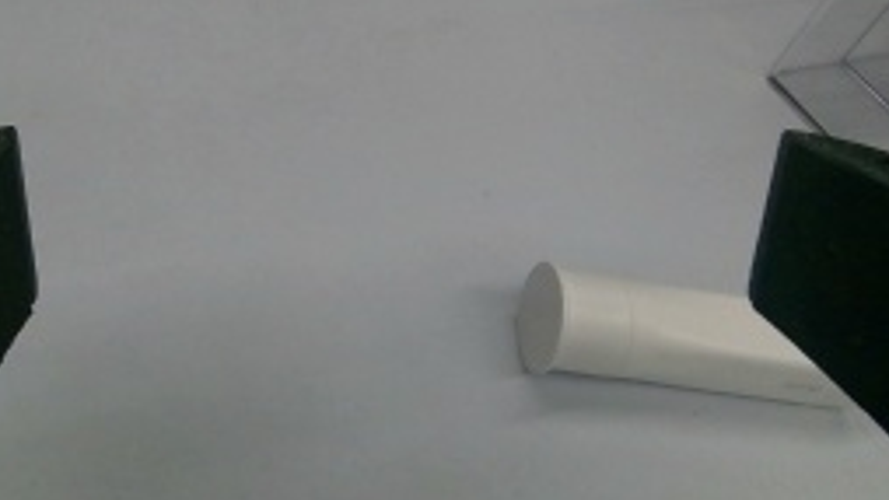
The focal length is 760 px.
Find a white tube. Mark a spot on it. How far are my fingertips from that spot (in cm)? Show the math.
Where the fingertips would meet: pixel (412, 194), depth ~ 11.2 cm
White tube: pixel (603, 326), depth ~ 18.2 cm
Ahead = object depth - fingertip depth = 18.2 - 11.2 = 7.0 cm
Right of the fingertips ~ 5.3 cm
Down from the fingertips ~ 3.6 cm
Distance = sqrt(ahead**2 + right**2 + down**2) = sqrt(7.0**2 + 5.3**2 + 3.6**2) = 9.5 cm
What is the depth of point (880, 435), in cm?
20.0
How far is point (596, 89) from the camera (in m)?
0.276
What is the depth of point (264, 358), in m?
0.185
